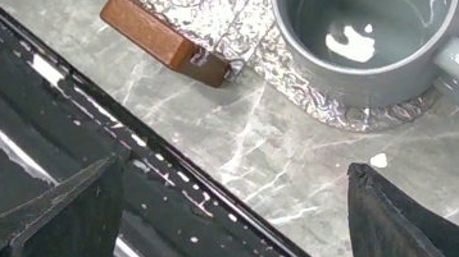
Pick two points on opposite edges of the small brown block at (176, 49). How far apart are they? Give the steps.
Actual size ≈ 8.6 cm
Edge pixels: (107, 3), (223, 81)
Size in pixels = sqrt((223 - 107)^2 + (81 - 3)^2) = 140 px
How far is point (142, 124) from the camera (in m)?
0.381
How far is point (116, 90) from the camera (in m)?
0.390
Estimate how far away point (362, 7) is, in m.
0.336
